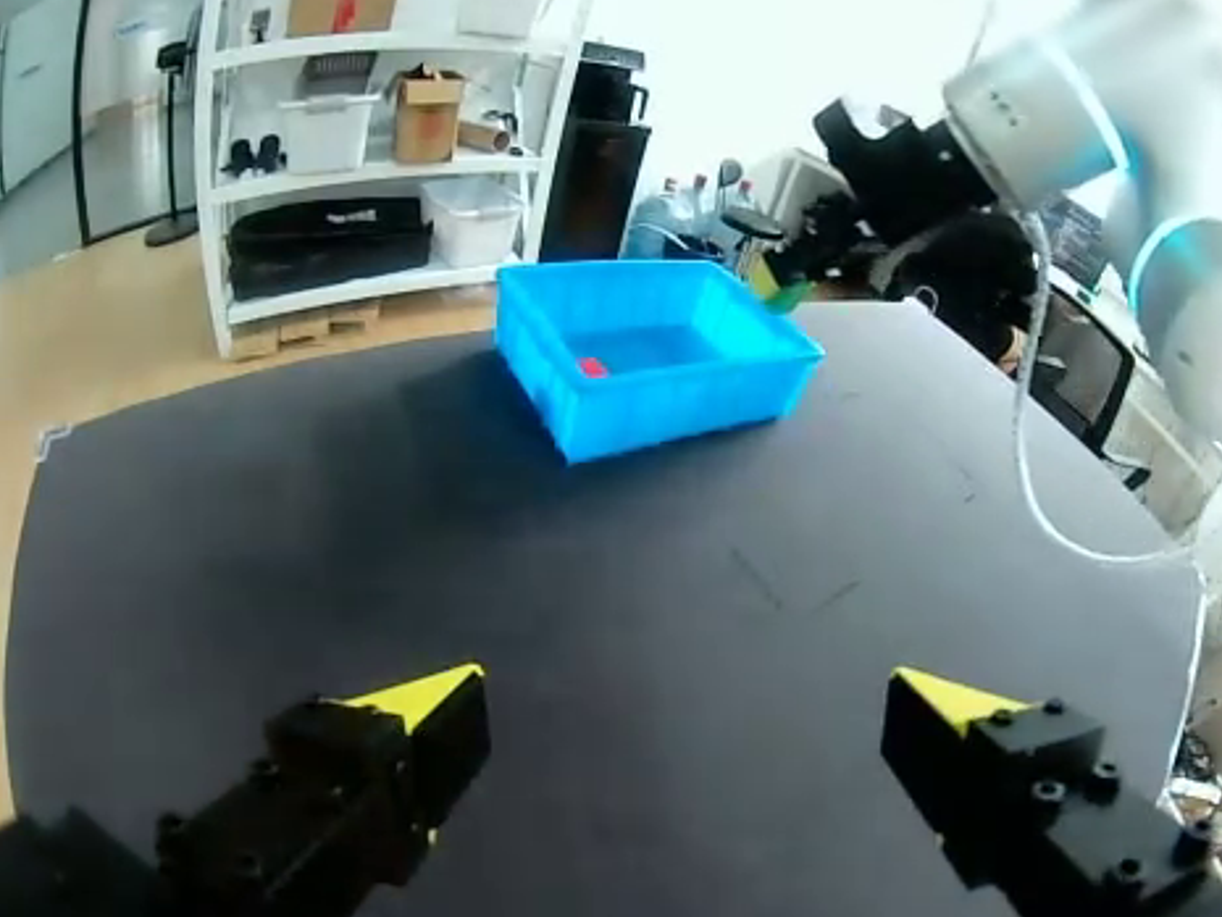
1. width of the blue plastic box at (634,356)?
0.253 metres
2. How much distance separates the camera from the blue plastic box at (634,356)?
0.483 metres
